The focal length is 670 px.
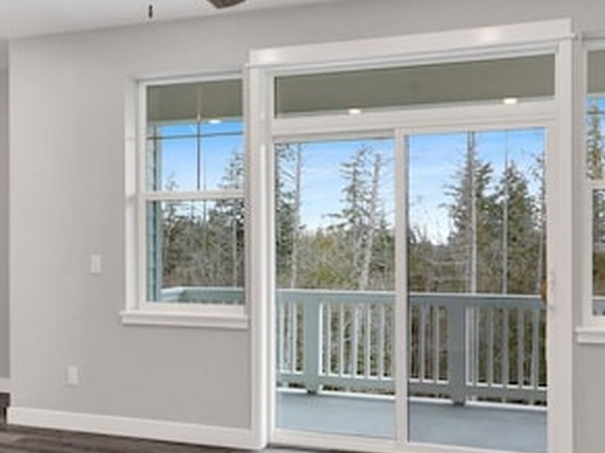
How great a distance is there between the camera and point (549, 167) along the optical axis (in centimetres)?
356

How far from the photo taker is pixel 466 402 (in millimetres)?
3848

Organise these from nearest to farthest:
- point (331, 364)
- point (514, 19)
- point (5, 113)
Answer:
point (514, 19)
point (331, 364)
point (5, 113)

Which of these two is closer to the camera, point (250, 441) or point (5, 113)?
point (250, 441)

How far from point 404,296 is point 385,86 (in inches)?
48.9

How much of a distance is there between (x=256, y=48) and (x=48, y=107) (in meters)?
1.57

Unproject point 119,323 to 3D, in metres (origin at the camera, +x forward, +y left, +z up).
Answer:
(4.51, 1.18, -0.62)

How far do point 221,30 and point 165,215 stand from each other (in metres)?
1.27

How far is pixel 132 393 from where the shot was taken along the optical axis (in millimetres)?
4484

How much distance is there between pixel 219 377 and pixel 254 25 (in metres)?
2.18

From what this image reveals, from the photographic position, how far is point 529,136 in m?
3.62

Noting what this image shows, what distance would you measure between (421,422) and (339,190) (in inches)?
57.2

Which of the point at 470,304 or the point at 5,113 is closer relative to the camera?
the point at 470,304

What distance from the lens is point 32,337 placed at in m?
4.78

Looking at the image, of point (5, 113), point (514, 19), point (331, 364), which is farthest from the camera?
point (5, 113)

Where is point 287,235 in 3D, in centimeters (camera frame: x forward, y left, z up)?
(422, 8, -5)

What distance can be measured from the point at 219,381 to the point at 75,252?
52.2 inches

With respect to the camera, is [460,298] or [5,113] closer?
[460,298]

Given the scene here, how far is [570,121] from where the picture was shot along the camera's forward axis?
3435 millimetres

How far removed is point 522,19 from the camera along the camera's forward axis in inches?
138

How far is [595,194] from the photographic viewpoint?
3.52 metres

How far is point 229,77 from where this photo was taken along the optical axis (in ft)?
14.3

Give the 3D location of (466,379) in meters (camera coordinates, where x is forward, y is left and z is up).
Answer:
(3.83, -0.95, -0.88)
